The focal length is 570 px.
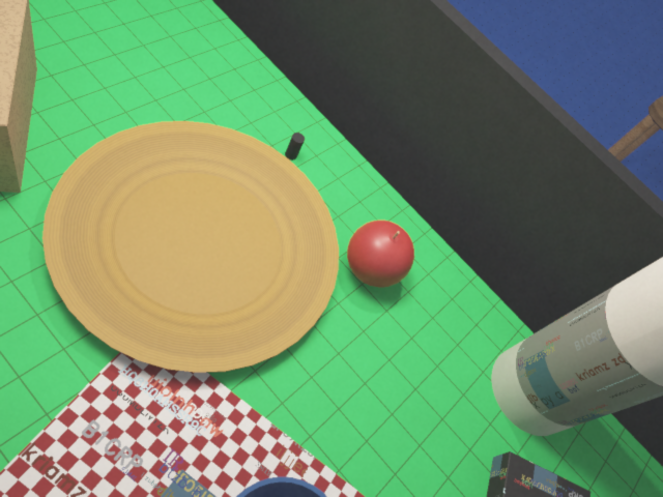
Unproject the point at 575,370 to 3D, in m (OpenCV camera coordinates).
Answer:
(0.194, 0.097, 0.452)

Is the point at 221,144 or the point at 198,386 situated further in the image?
the point at 221,144

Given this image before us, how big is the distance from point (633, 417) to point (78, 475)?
57.8 cm

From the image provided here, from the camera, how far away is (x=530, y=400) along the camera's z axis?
1.649ft

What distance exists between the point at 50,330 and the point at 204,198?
0.178 meters

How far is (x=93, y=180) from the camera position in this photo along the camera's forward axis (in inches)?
19.69

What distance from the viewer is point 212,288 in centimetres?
49.6

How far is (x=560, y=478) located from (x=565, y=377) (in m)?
0.099

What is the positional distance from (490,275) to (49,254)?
48.1 cm

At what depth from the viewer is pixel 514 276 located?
664 millimetres

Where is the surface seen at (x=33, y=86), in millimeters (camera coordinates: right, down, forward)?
(-281, -153, 535)

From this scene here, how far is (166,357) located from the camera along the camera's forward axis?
0.442 meters

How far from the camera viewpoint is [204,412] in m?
0.446

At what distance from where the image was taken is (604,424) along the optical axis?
1.870 feet

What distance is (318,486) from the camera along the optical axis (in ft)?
1.465

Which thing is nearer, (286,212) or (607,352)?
(607,352)

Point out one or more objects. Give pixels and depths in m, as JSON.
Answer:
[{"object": "cap", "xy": [294, 146], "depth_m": 0.587}, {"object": "plate", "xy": [191, 246], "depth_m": 0.509}]
